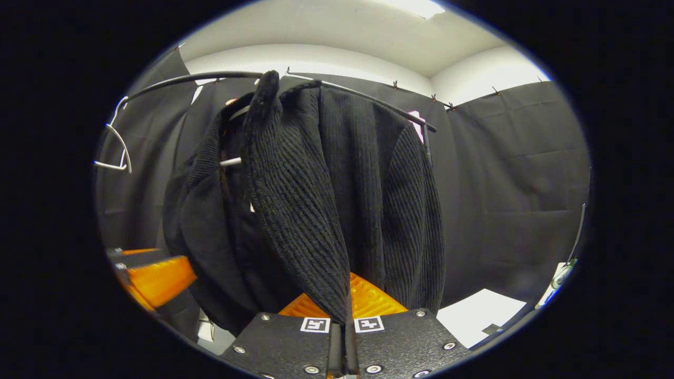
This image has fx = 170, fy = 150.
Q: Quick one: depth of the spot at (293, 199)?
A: 101mm.
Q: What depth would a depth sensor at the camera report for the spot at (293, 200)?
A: 100mm.
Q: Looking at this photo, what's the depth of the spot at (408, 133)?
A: 134mm.
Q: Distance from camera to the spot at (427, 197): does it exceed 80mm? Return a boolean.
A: True
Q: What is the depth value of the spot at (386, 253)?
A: 125mm.
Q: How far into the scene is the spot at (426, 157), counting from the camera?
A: 134mm.
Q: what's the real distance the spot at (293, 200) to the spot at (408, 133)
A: 118mm.
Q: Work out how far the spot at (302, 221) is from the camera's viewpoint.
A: 96mm.
